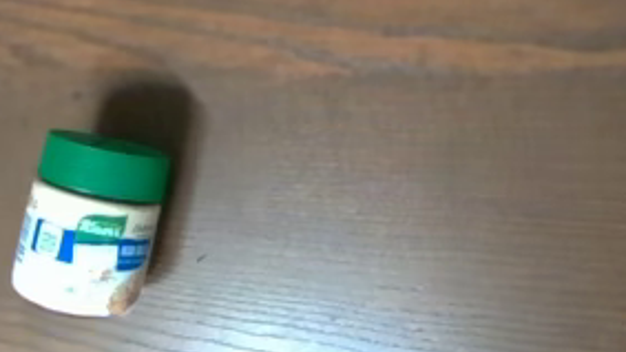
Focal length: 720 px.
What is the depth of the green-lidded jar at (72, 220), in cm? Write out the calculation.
Actual size ≈ 6.2 cm
Opposite edges: (28, 210), (150, 240)
Size in pixels = √((150 - 28)² + (240 - 210)²) = 126 px
Depth = focal length × actual size / size in pixels = 720 × 6.2 / 126 = 35.4 cm
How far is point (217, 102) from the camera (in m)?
0.401
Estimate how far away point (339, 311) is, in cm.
37.4
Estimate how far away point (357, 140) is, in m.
0.378
